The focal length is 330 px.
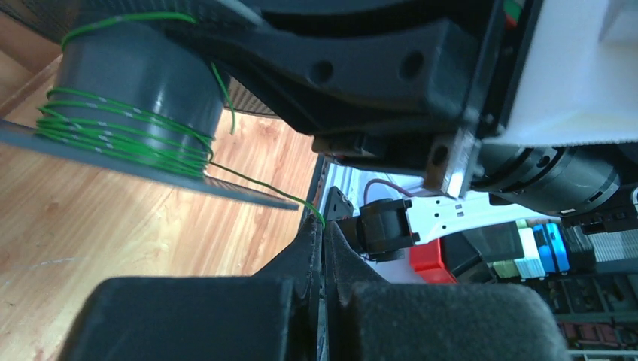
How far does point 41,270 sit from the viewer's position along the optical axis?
0.776 feet

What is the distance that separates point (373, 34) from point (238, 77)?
71mm

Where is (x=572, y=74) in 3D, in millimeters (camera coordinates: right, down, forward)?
(57, -25, 74)

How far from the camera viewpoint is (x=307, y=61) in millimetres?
106

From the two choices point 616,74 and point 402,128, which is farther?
point 402,128

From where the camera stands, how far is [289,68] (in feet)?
0.357

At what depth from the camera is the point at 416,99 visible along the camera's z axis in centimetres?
7.9

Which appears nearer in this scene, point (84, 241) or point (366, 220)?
point (84, 241)

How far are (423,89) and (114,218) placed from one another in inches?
11.89

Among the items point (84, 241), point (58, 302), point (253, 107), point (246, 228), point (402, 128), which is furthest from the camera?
point (246, 228)

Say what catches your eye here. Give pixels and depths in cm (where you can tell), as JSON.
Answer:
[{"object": "thin green cable", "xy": [124, 135]}, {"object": "black spool", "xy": [144, 75], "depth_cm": 14.4}]

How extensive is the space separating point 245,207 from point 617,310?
4.072 meters

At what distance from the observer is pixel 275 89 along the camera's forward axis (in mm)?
139

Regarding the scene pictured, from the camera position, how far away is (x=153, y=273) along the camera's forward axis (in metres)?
0.302

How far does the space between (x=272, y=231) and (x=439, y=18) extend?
1.264ft

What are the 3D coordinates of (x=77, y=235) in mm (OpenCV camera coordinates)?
(-200, 41, 260)

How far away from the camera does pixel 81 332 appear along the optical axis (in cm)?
3.1

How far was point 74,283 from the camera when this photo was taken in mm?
250
